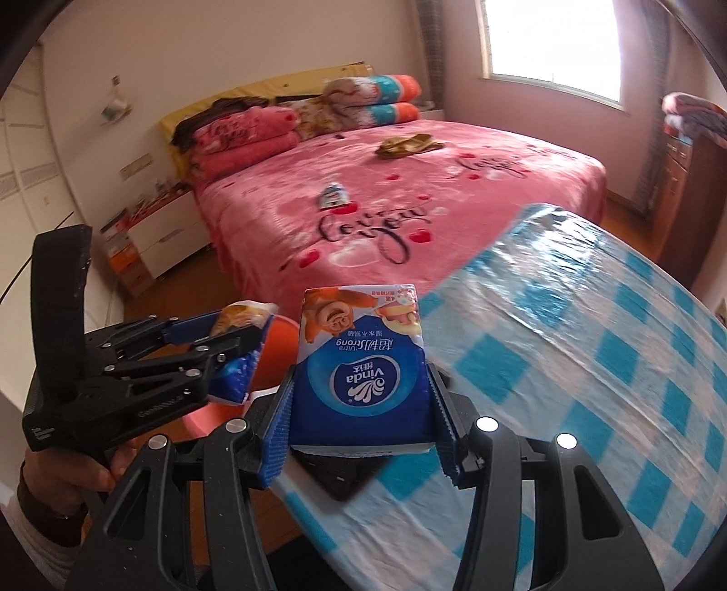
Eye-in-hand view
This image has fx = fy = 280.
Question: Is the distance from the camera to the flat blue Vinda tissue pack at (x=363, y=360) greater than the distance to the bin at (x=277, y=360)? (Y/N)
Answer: N

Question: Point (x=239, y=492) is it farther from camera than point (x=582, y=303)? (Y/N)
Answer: N

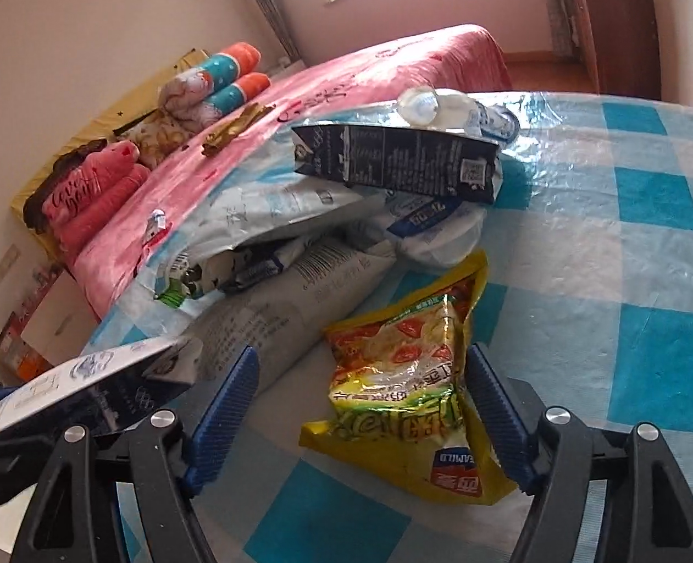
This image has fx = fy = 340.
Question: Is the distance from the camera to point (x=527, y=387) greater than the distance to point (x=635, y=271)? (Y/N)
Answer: N

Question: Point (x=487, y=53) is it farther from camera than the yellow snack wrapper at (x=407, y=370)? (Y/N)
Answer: Y

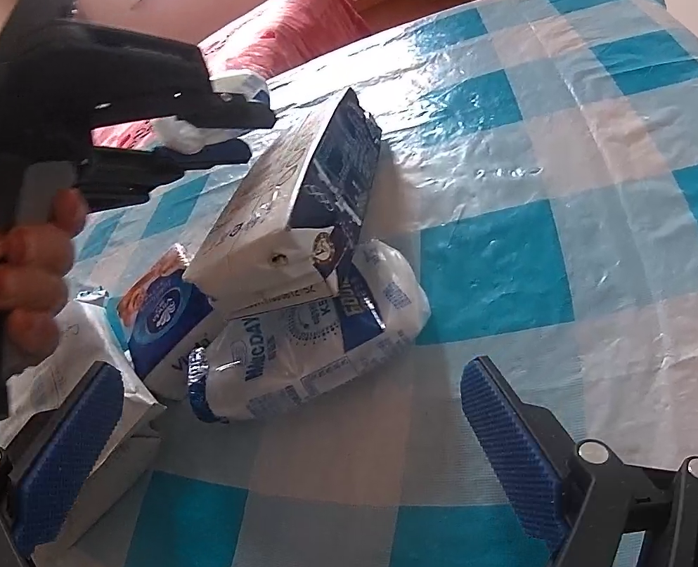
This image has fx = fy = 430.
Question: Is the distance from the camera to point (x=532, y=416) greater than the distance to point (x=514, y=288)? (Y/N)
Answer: N

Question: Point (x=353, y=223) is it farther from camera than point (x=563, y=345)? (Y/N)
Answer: Y

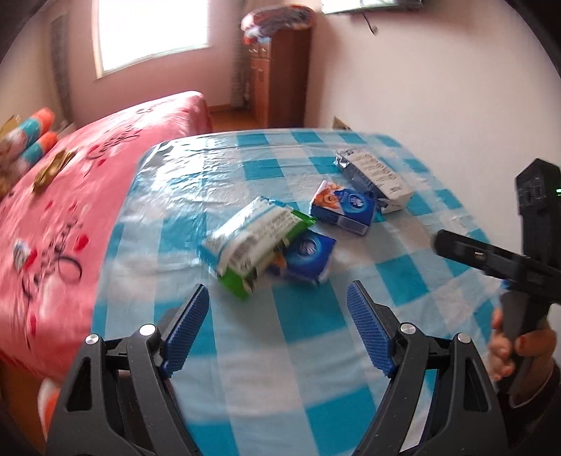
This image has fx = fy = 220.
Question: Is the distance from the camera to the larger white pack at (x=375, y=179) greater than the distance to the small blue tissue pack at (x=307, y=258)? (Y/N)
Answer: Y

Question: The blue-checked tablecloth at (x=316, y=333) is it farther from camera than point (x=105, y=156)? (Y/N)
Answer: N

